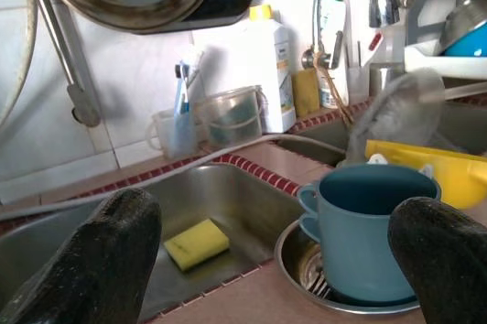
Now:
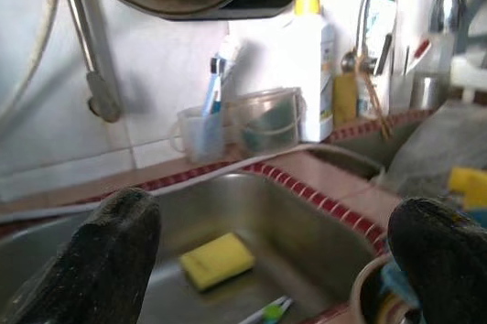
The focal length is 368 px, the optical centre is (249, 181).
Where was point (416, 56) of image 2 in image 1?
[370, 49]
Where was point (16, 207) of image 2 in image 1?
[15, 206]
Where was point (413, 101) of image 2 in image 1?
[371, 90]
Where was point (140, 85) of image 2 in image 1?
[117, 93]
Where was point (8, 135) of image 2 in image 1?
[4, 145]
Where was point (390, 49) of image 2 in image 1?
[343, 45]
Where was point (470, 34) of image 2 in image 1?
[420, 25]
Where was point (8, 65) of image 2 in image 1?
[0, 84]
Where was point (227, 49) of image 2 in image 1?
[190, 56]
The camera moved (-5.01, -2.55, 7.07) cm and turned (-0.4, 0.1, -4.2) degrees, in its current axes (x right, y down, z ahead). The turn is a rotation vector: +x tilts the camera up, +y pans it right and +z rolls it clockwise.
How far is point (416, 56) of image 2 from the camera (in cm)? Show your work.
Same point in image 1: (370, 49)
Lens distortion: small
With the camera's turn undone = (370, 49) rotated by (0.4, -0.1, 4.2) degrees = (379, 55)
Shift in x = 379 - 416 = -37 px
Pixels from centre = 379 - 249 = 130 px
Depth = (focal length * move right - pixels from centre * move ahead) / shift = (368 * (-5.01) - 130 * 7.07) / (-37) = (-1843.68 - 919.1) / (-37) = -2762.78 / (-37) = 74.7 cm
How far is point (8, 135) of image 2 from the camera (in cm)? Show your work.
Same point in image 1: (4, 145)
Lens distortion: small
With the camera's turn undone = (4, 145) rotated by (0.4, -0.1, 4.2) degrees = (6, 124)
Shift in y = 124 - 135 = -11 px
Pixels from centre = 124 - 181 = -57 px
Depth = (focal length * move down - pixels from centre * move ahead) / shift = (368 * (-2.55) - (-57) * 7.07) / (-11) = (-938.4 - (-402.99)) / (-11) = -535.41 / (-11) = 48.7 cm
